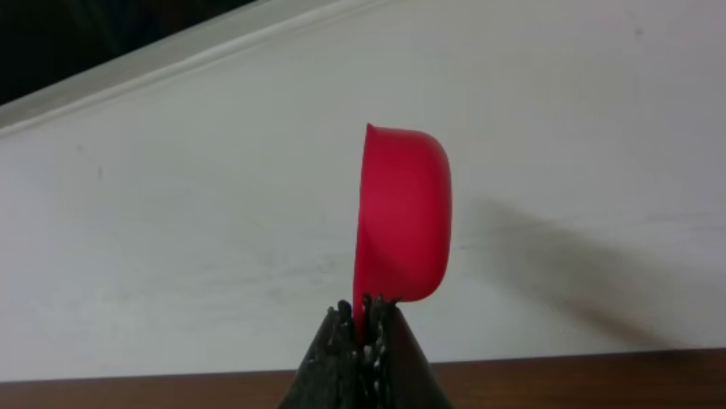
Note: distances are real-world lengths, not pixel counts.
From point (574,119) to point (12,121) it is five hundred seventeen millimetres.
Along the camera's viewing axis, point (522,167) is three hundred thirty-three millimetres out.
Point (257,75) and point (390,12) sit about one hundred fourteen millimetres from each other.
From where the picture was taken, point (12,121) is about four hundred thirty-five millimetres away.
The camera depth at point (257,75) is three hundred forty-one millimetres.
